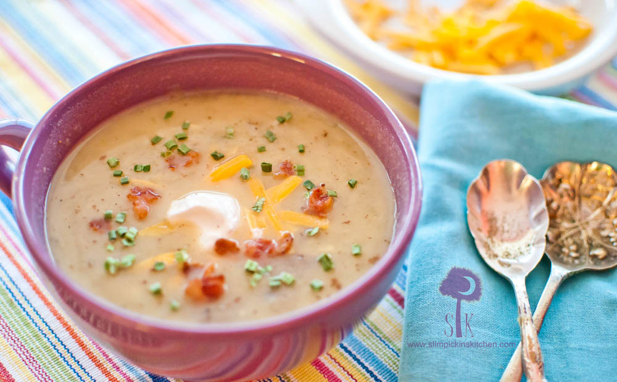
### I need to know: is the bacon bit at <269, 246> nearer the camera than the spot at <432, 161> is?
Yes

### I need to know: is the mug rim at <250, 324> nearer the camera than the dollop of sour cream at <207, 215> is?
Yes

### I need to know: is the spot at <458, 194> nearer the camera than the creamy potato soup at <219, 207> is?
No

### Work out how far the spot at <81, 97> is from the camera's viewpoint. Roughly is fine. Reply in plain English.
The z-distance from the camera to the spot at <81, 97> is 30 centimeters.

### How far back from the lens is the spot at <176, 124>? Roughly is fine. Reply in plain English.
Seen from the camera, the spot at <176, 124> lies at a depth of 32 centimeters.

